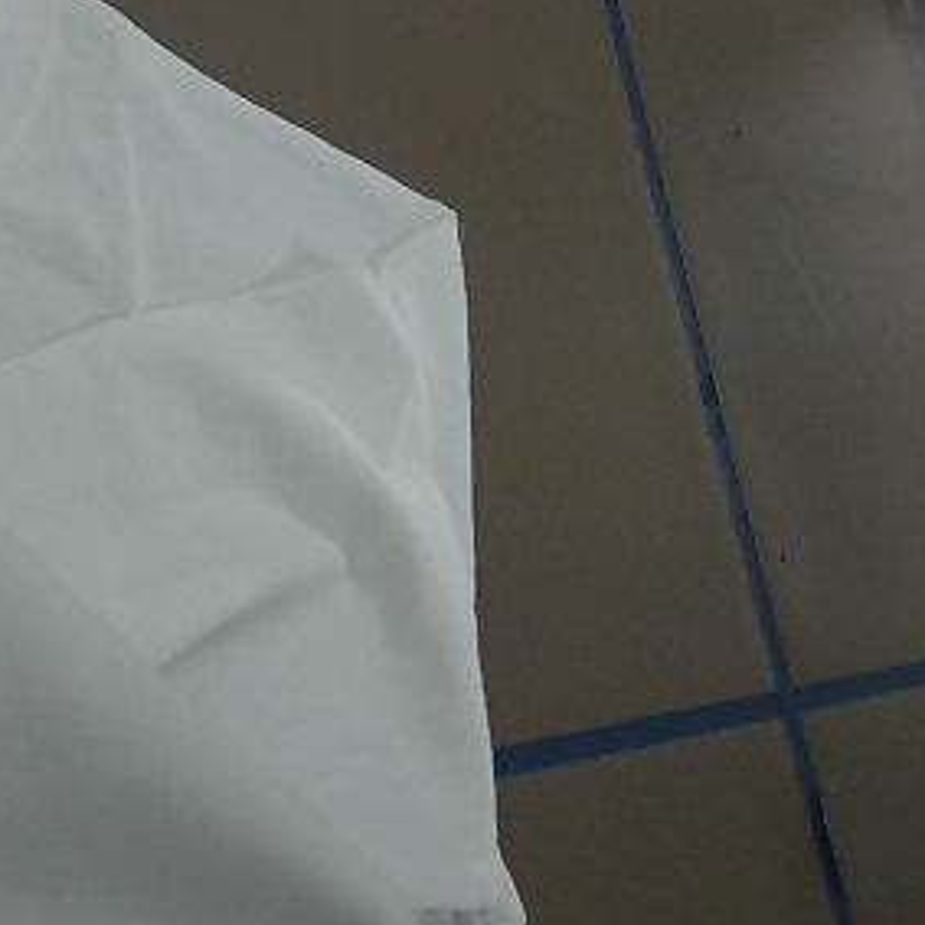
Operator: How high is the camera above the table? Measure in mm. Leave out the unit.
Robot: 400
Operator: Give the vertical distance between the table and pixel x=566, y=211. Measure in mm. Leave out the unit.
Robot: 0
